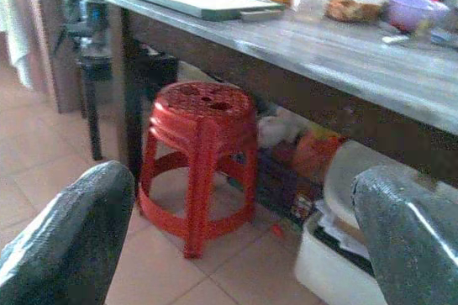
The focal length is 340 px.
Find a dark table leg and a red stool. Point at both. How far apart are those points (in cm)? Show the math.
Dark table leg: at (127, 52), depth ≈ 93.3 cm
Red stool: at (203, 119), depth ≈ 87.0 cm
Difference across the image ≈ 28.4 cm
Depth difference = 93.3 − 87.0 = 6.3 cm
Straight-line distance = √(difference across the image² + depth difference²) = √(28.4² + 6.3²) = 29.1 cm
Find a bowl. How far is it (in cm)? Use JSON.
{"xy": [409, 10], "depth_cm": 78.9}
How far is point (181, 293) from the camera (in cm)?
94.5
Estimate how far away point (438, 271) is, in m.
0.063
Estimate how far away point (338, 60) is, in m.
0.566
